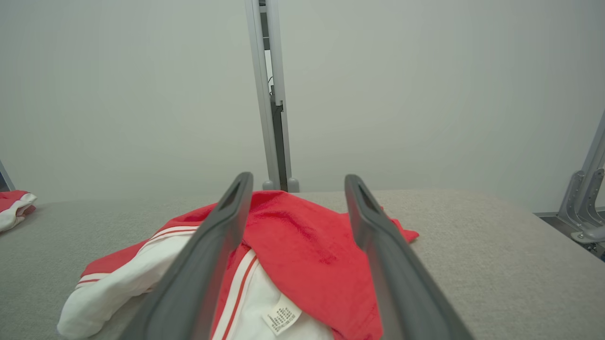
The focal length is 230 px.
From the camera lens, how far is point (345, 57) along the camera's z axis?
645 mm

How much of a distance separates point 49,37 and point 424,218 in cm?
110.4

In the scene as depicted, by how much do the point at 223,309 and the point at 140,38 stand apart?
2.579 ft

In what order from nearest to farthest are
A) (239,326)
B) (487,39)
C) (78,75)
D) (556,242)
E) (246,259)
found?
(239,326)
(246,259)
(556,242)
(487,39)
(78,75)

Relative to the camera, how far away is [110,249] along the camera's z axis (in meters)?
0.318

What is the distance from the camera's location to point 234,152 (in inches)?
30.11

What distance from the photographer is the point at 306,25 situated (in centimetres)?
61.8

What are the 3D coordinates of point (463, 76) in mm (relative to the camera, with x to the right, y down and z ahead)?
(454, -314, 647)

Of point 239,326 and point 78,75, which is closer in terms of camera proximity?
point 239,326

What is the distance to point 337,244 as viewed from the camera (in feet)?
0.854

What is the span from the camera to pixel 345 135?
73.5 centimetres

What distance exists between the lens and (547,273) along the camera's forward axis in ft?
0.783

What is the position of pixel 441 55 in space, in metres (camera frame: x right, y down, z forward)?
(0.379, -0.364, 0.628)

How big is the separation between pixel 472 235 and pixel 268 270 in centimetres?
27.2

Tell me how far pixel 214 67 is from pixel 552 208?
48.66 inches

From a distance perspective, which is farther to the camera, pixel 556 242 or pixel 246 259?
pixel 556 242

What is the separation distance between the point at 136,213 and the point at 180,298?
45.7cm

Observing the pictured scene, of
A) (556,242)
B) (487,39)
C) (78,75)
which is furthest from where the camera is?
(78,75)

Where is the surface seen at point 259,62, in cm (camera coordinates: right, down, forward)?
(-12.5, -35.5, 65.5)

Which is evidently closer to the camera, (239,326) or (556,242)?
(239,326)

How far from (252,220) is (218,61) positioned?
575mm

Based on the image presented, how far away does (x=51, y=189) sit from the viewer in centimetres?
85.2

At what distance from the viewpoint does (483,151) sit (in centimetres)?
73.1
